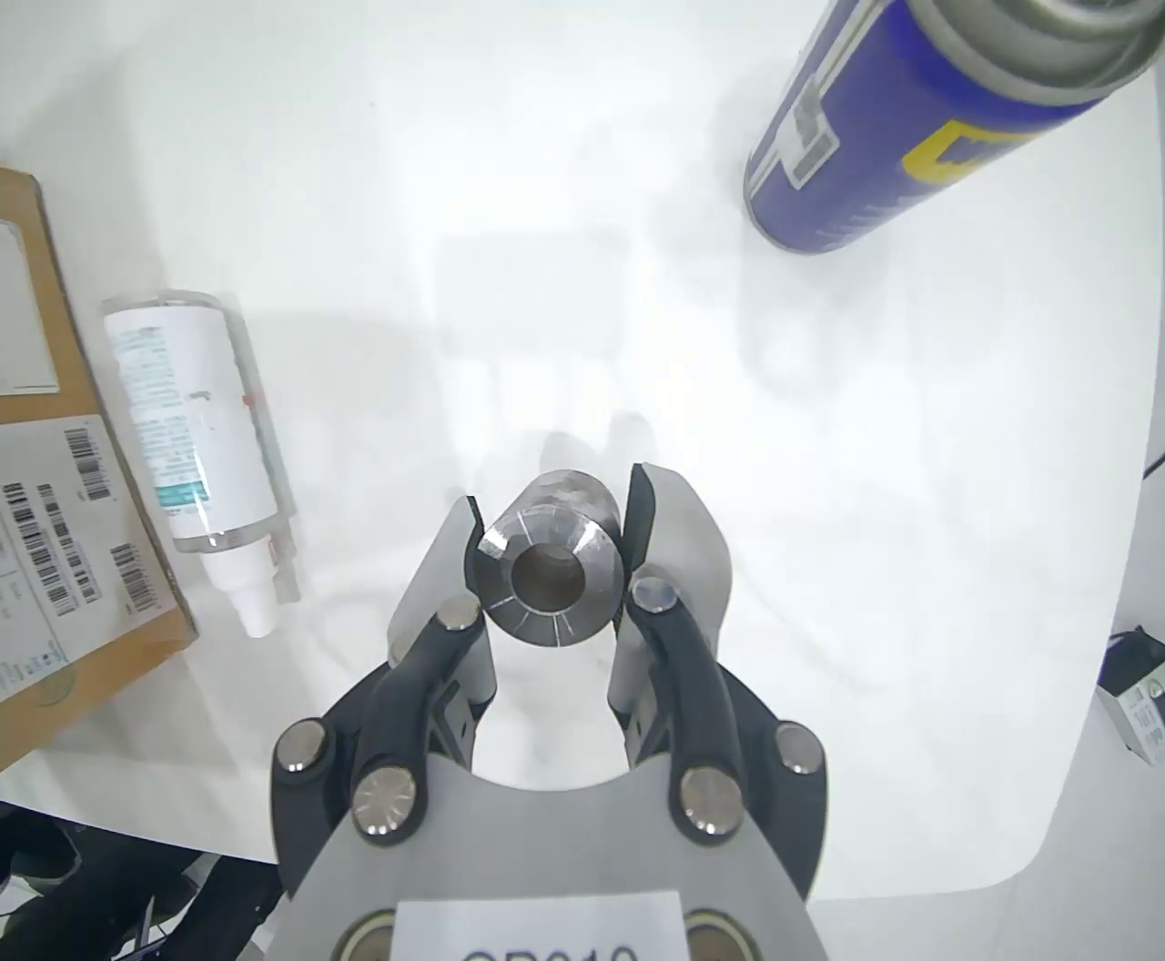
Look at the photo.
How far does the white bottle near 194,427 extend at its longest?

14.0 centimetres

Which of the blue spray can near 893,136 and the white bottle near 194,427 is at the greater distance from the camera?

The white bottle

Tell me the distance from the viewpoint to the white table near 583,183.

14.4 centimetres

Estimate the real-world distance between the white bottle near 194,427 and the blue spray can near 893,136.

21.5 centimetres

